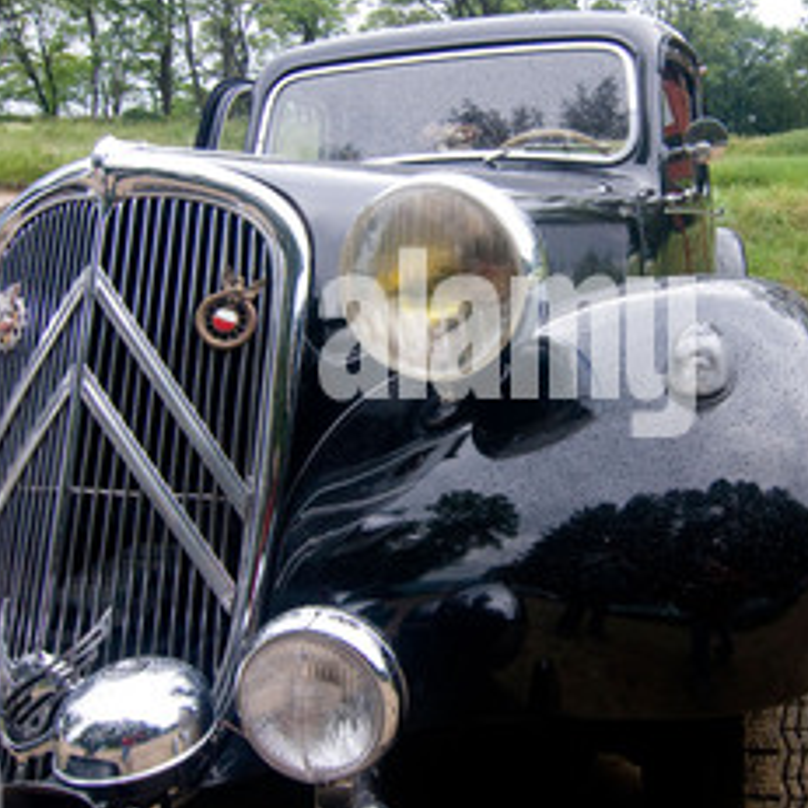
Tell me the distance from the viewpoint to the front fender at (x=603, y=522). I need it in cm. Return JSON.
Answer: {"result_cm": 139.4}
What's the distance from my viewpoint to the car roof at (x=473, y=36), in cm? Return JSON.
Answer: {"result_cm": 292.7}
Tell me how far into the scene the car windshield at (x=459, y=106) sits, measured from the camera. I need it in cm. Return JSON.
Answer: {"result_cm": 288.4}
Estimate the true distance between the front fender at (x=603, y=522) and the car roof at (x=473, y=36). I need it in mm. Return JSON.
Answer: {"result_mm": 1863}
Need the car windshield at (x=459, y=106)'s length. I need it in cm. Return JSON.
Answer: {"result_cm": 92.4}
